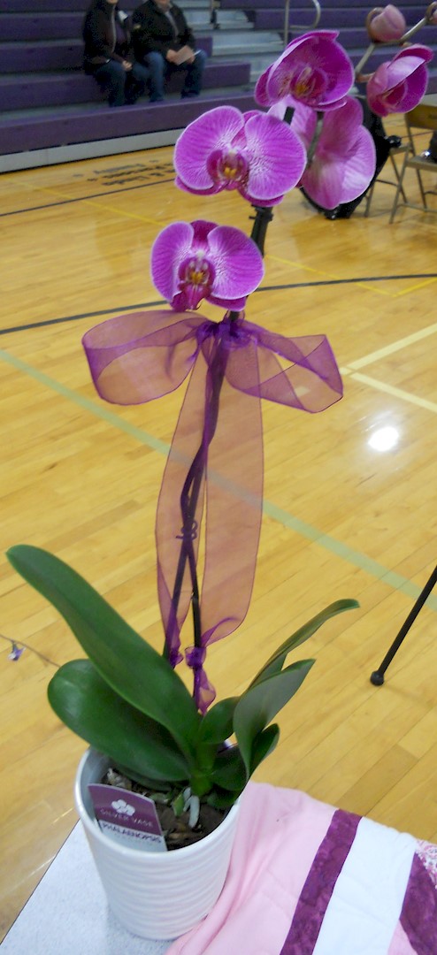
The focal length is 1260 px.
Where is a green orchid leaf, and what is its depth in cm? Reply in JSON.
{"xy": [112, 644], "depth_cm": 101.5}
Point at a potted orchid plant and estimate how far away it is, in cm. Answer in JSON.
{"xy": [209, 472], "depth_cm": 100.6}
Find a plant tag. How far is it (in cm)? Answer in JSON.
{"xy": [127, 818], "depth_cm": 106.2}
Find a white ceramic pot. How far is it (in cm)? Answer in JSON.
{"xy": [155, 873], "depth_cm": 106.9}
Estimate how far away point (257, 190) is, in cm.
86.8
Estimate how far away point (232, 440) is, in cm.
99.6
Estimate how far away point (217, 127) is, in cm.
87.0
